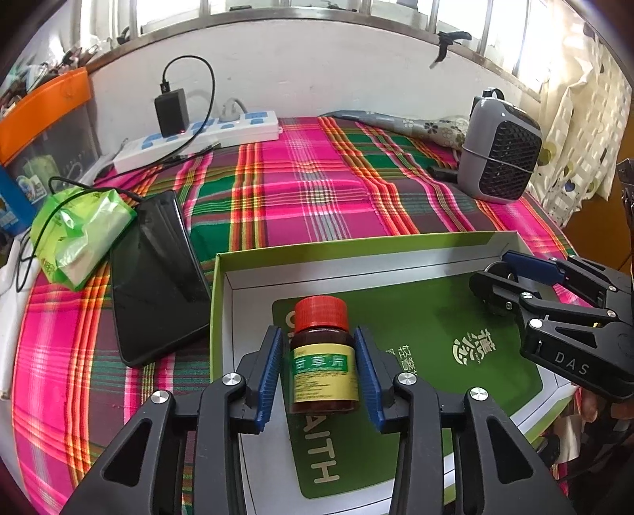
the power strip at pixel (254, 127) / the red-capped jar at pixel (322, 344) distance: 30 cm
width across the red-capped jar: 3 cm
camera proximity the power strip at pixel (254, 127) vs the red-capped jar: the red-capped jar
